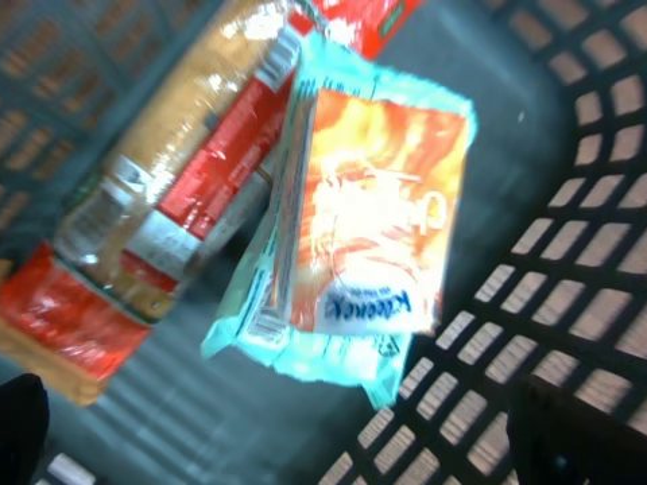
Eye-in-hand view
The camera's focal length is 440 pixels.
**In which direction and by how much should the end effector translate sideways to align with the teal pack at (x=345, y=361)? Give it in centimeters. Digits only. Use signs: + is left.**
-3.0

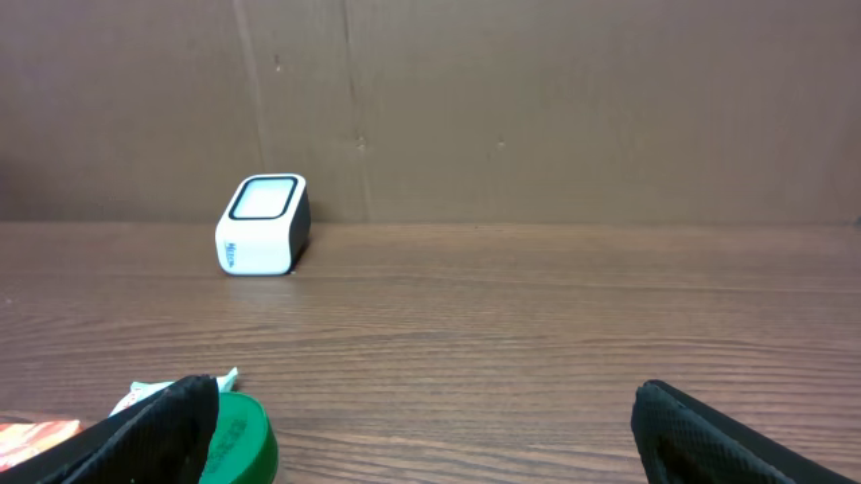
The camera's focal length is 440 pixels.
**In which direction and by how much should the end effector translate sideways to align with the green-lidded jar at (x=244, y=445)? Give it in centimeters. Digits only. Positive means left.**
8.7

